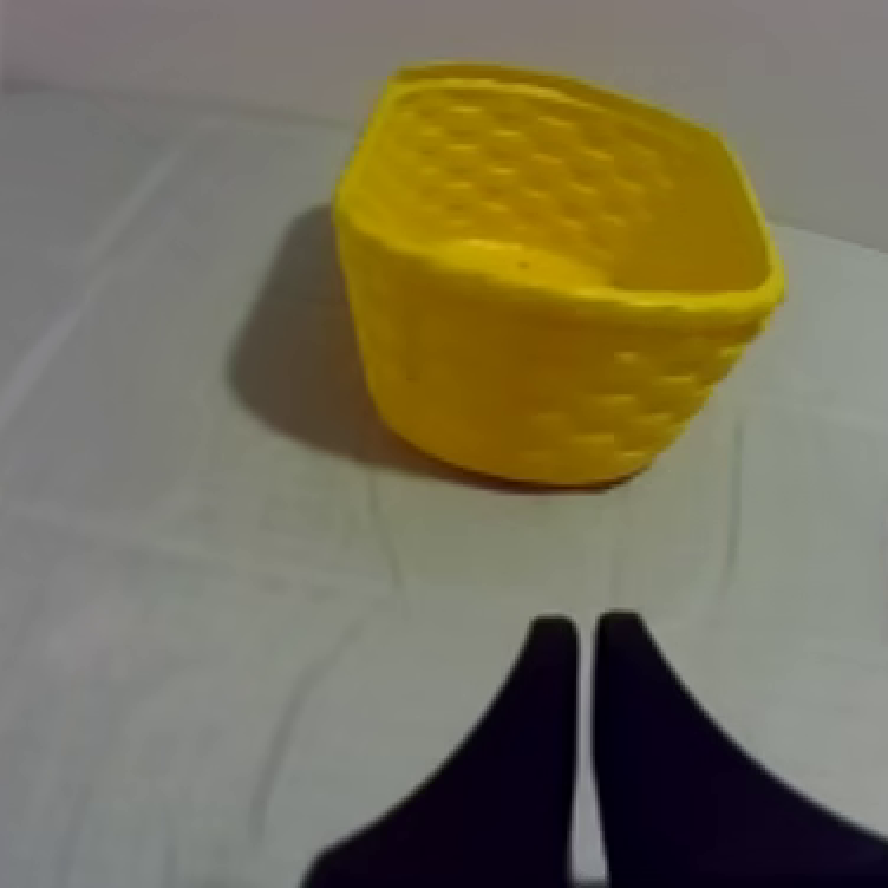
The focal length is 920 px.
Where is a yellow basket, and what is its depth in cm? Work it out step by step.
Position in the image: (589, 345)
Edge pixels: (335, 212), (743, 348)
Span in the image = sqrt((743 - 335)**2 + (348 - 212)**2) = 430 px
True span ~ 17.3 cm
Depth = focal length * true span / span in the image = 920 * 17.3 / 430 = 37.0 cm
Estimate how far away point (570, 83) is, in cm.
49.1
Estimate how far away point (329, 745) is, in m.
0.293
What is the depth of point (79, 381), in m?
0.393
